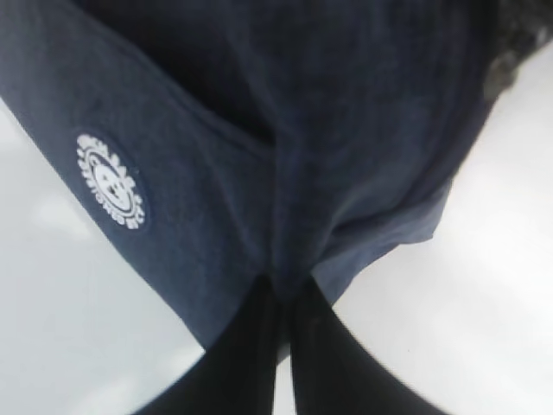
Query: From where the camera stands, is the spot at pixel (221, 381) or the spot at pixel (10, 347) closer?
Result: The nearer one is the spot at pixel (221, 381).
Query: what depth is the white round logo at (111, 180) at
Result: Around 14.3 cm.
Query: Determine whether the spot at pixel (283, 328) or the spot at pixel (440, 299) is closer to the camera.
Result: The closer one is the spot at pixel (283, 328).
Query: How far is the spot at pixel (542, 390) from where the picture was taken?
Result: Approximately 18.5 cm.
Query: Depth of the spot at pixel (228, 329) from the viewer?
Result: Roughly 8.8 cm from the viewpoint.
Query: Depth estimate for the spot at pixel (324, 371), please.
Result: 7.3 cm.
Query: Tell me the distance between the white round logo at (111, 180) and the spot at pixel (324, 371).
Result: Somewhere around 10.0 cm.
